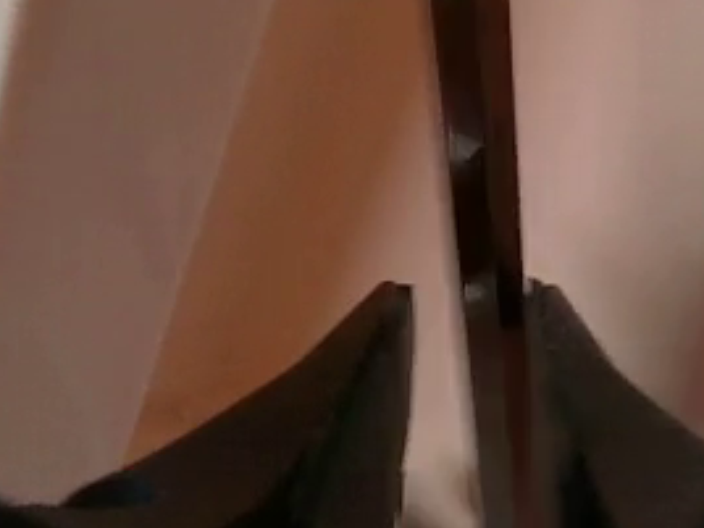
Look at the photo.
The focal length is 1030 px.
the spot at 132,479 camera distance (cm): 8.3
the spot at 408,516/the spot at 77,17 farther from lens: spot at 408,516
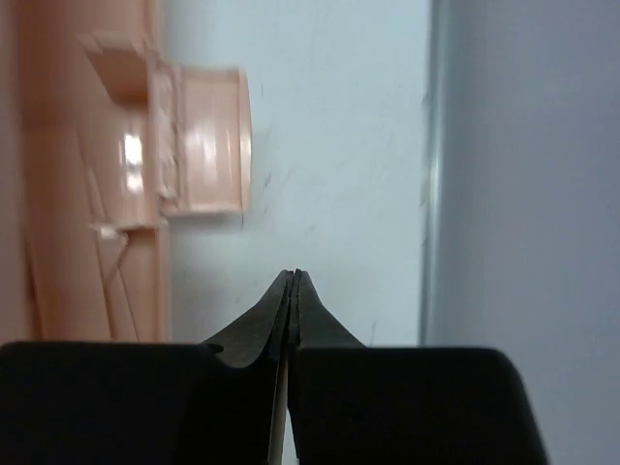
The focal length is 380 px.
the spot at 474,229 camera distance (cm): 40.3
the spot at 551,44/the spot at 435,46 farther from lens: spot at 435,46
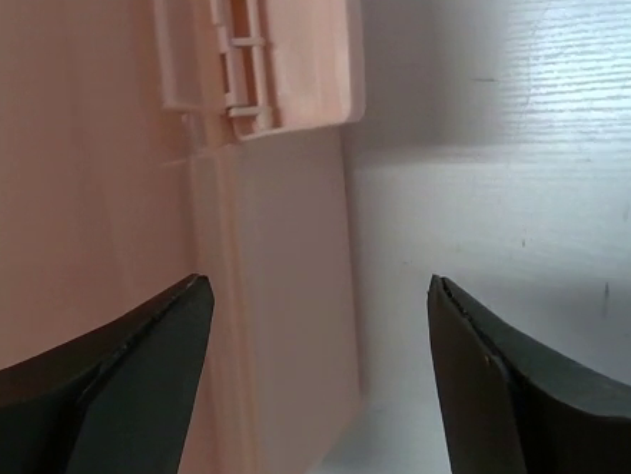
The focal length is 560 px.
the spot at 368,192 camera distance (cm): 29.3
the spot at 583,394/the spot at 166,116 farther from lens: spot at 166,116
